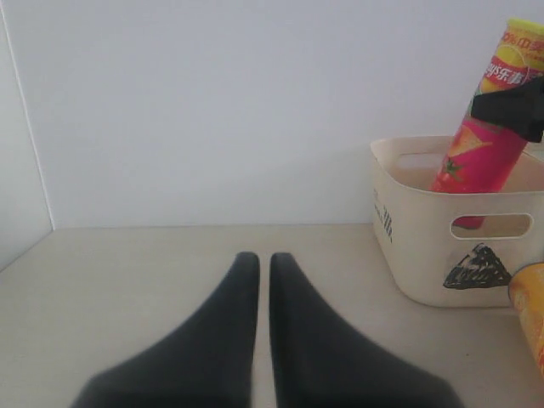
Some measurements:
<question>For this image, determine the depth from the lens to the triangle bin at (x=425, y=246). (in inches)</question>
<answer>13.0 inches</answer>
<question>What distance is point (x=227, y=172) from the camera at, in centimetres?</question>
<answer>52.4 centimetres</answer>
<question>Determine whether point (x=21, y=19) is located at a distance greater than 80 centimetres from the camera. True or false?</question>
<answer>False</answer>
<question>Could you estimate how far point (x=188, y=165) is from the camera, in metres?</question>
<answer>0.523 metres</answer>
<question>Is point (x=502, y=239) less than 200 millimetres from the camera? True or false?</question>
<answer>False</answer>
